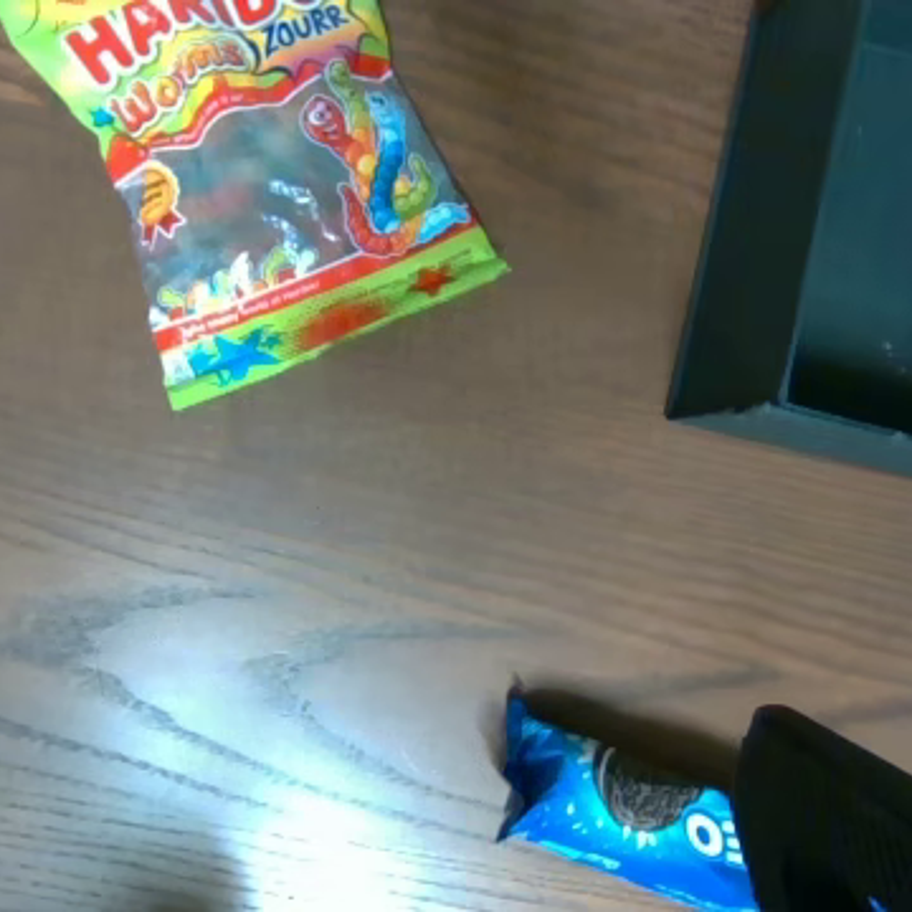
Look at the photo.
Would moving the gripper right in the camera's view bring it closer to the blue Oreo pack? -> yes
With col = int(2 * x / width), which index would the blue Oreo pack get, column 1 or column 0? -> column 1
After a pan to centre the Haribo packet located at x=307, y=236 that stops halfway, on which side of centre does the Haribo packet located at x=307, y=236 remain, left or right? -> left
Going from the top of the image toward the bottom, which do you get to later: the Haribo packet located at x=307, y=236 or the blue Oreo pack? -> the blue Oreo pack
